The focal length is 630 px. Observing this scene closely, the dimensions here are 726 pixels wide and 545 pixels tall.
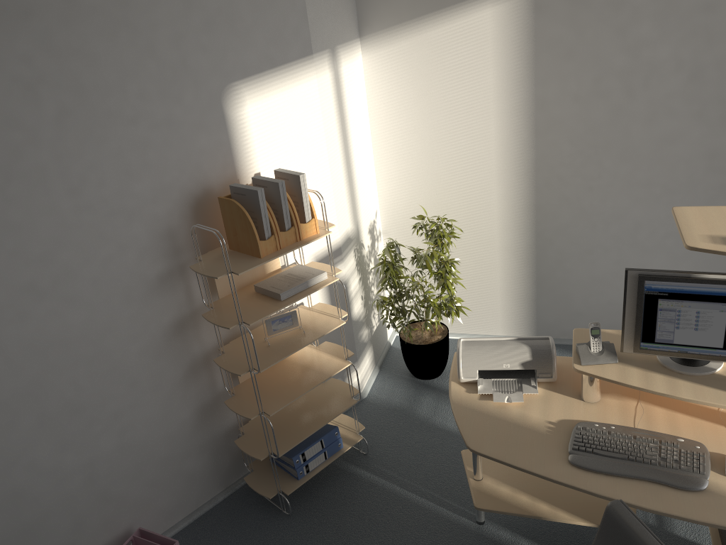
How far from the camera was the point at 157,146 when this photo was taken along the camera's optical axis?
2748 millimetres

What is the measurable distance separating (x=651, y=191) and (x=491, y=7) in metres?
1.46

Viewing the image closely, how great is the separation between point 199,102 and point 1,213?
0.96m

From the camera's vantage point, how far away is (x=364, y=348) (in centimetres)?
413

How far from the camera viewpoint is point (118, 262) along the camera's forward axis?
2732 mm

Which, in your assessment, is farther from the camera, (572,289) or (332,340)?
(572,289)

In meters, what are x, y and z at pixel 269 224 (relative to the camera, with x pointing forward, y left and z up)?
(2.83, 0.42, 0.22)

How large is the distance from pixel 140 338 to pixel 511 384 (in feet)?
5.58

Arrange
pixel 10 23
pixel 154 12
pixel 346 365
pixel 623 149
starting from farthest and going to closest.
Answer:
1. pixel 623 149
2. pixel 346 365
3. pixel 154 12
4. pixel 10 23

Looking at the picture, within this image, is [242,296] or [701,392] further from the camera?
[242,296]

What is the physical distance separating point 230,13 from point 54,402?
1878 mm

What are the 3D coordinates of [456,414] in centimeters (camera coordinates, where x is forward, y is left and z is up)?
(268, -40, -61)

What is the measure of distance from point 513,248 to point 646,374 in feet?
5.94

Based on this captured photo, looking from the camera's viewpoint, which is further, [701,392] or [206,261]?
[206,261]

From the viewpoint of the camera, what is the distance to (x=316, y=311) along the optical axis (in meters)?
3.37

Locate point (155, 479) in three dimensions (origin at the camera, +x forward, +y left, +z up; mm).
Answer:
(3108, 1025, -1021)

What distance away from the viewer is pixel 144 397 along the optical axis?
297cm

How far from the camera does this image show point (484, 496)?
284 cm

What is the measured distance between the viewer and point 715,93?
11.4 feet

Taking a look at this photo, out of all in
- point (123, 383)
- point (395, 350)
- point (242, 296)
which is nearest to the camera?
point (123, 383)

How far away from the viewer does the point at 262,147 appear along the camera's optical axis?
315 centimetres

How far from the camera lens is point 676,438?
93.0 inches

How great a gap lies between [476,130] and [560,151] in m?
0.53
